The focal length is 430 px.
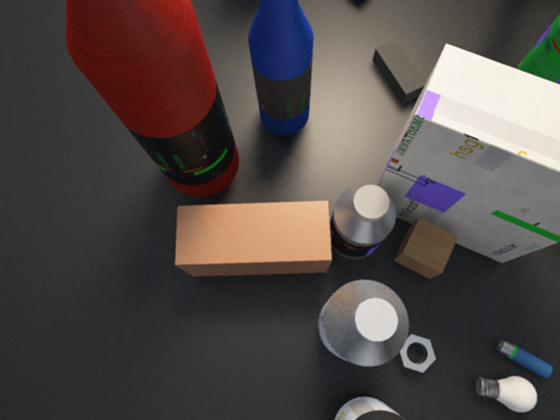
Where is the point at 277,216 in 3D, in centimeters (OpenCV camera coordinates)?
(-0.2, 0.6, 41.1)

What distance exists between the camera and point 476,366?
44.0 centimetres

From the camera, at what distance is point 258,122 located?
52.6 cm

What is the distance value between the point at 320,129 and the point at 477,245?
21.6 cm

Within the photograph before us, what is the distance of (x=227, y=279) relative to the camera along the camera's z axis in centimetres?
47.3

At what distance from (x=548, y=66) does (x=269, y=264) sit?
365 mm

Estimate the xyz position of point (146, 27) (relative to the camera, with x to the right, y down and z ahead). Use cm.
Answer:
(-8.0, -10.9, 26.0)

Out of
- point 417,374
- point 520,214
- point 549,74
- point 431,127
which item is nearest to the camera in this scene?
point 431,127

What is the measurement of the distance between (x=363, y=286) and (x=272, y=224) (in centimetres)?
10.6

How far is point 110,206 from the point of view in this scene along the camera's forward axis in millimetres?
502

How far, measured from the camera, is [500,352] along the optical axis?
0.433 m

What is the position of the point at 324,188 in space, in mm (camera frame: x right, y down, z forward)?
(51, -25, 499)

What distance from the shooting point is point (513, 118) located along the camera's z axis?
290 mm

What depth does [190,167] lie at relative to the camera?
16.40 inches

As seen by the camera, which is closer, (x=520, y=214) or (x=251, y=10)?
(x=520, y=214)

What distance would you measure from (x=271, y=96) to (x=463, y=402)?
360 millimetres

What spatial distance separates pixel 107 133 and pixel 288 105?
0.232 metres

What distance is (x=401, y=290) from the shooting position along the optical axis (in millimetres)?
464

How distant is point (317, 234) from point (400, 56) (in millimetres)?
259

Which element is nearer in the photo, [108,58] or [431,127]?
[108,58]

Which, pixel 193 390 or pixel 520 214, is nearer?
pixel 520 214

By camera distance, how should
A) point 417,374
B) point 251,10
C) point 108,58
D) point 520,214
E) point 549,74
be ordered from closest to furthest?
point 108,58 → point 520,214 → point 417,374 → point 549,74 → point 251,10

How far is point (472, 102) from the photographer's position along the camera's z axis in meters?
0.295
